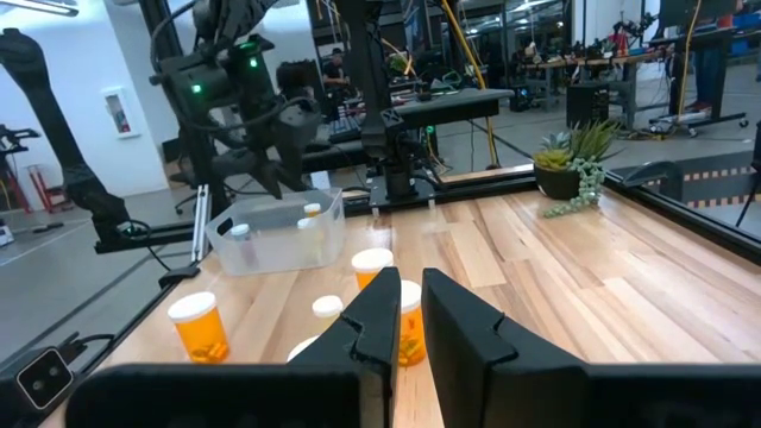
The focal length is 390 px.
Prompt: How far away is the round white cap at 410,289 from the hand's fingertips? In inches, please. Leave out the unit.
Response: 9.7

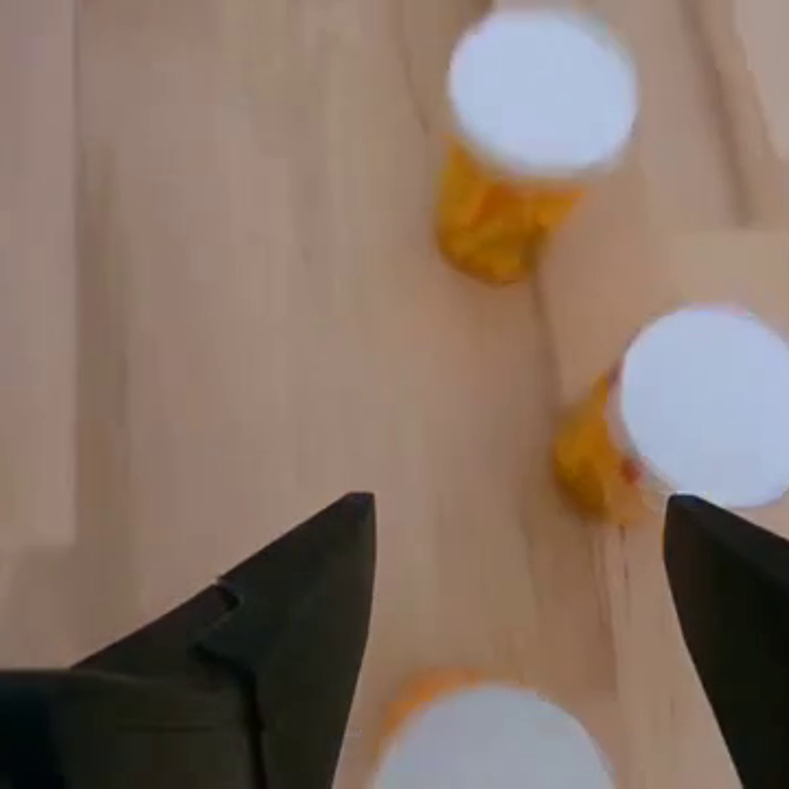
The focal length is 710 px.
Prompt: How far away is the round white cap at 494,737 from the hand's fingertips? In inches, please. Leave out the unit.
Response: 1.9

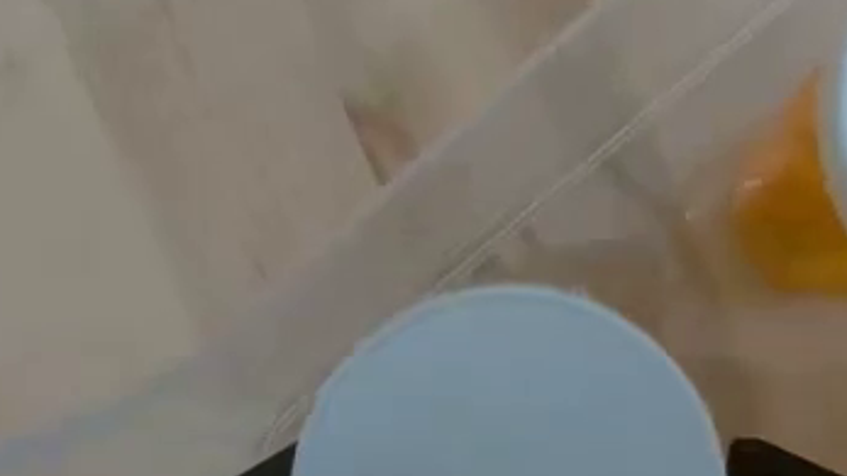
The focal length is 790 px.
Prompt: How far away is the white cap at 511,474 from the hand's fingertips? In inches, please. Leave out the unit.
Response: 1.1

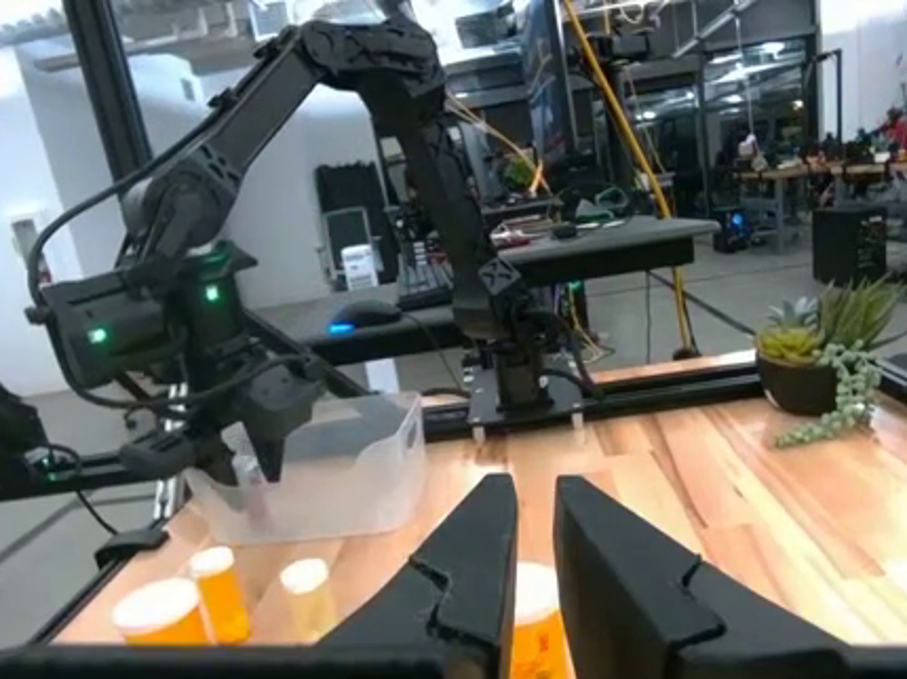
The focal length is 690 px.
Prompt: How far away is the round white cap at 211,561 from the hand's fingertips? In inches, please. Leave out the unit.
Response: 15.5

